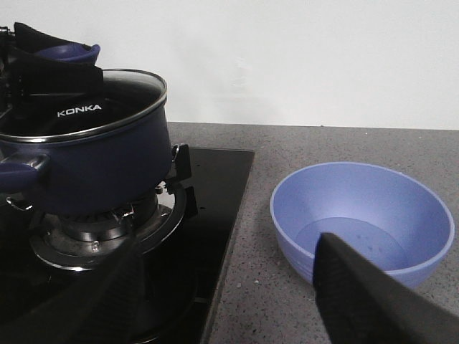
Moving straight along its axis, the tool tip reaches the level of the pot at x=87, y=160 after 184 mm.
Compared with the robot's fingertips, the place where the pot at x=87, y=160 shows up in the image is higher.
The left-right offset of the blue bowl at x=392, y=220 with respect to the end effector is 164 mm right.
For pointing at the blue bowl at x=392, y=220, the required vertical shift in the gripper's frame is down.
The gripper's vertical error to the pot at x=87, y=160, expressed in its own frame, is 31 mm down.
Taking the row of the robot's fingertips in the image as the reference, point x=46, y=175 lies above it.
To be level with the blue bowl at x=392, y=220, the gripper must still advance 212 mm.
